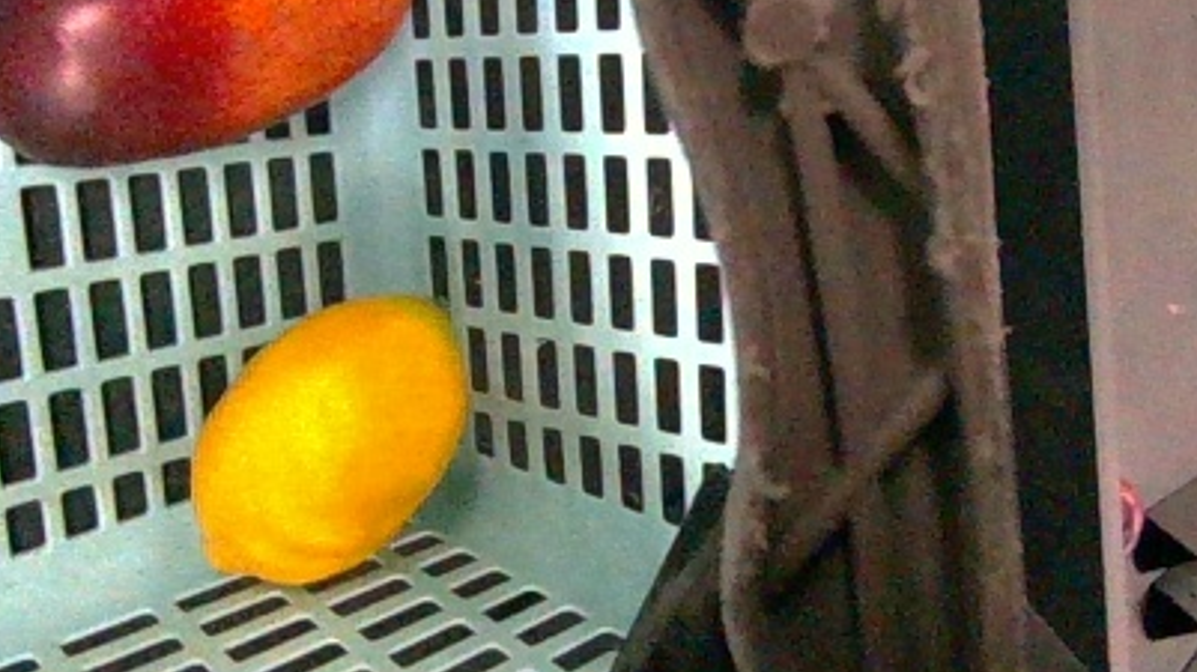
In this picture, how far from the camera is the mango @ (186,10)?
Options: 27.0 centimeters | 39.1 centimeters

27.0 centimeters

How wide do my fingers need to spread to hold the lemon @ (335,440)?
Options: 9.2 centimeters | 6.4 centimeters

6.4 centimeters

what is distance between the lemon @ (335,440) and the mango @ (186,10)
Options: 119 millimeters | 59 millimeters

119 millimeters

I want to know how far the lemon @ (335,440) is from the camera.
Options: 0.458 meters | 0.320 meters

0.320 meters

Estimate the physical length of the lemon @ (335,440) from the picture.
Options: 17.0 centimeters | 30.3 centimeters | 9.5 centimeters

9.5 centimeters

